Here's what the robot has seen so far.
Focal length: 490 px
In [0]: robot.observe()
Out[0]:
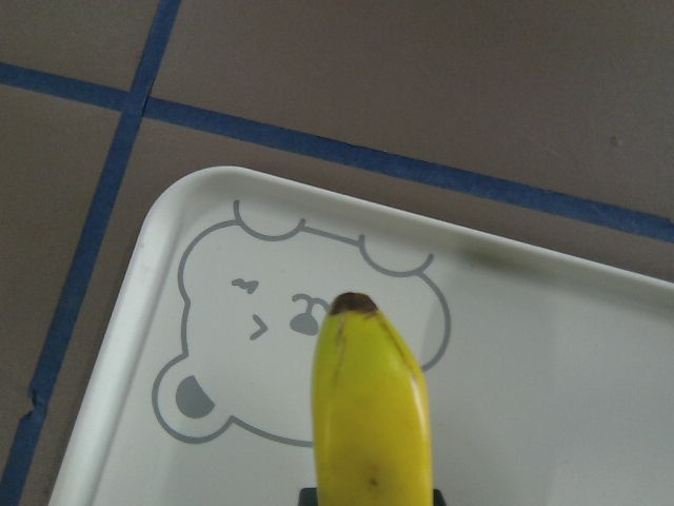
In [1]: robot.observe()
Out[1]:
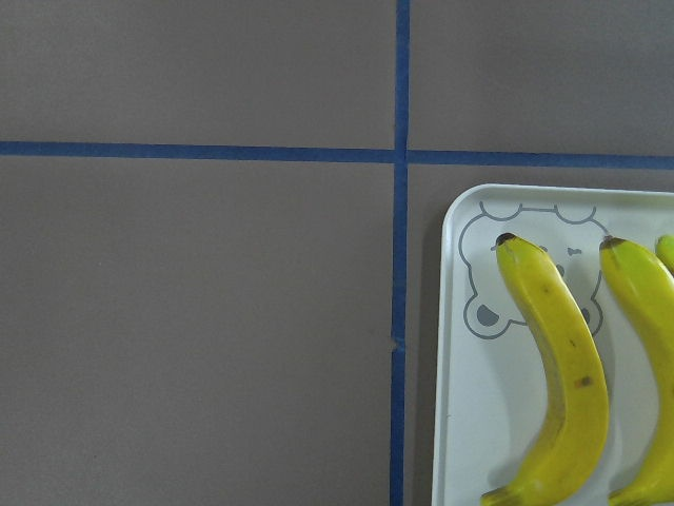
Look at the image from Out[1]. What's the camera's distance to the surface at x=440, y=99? Close to 356 mm.
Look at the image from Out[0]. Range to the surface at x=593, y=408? 187 mm, roughly.
